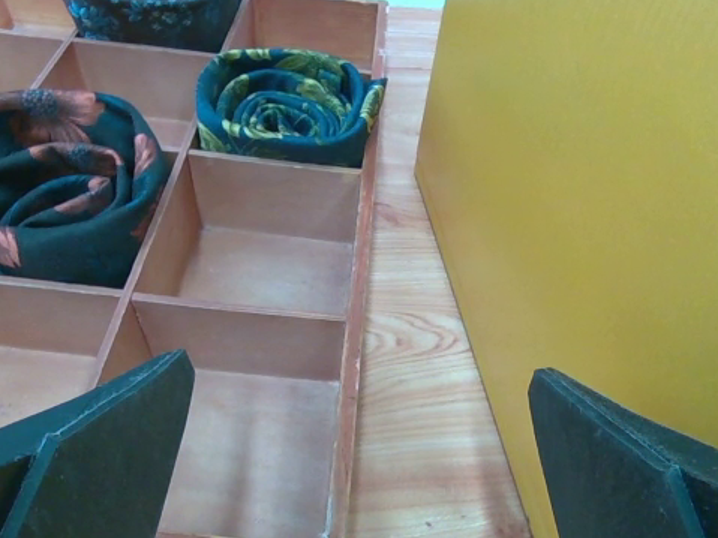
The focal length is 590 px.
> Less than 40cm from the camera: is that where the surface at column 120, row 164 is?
Yep
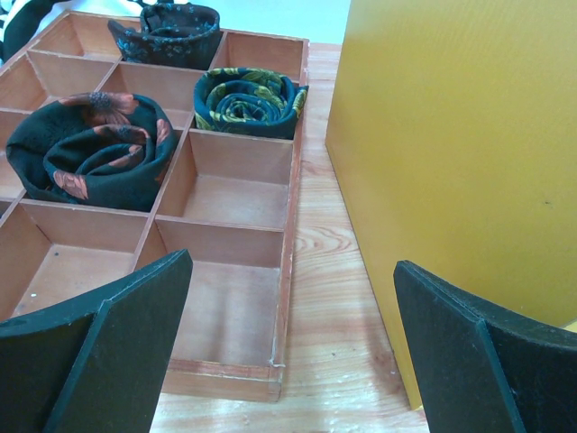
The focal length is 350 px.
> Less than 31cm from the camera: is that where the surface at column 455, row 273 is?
Yep
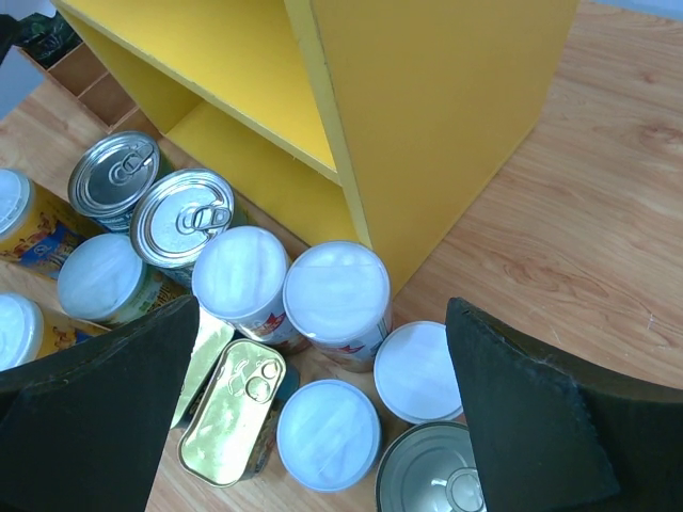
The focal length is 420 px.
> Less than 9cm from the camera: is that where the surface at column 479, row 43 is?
Nope
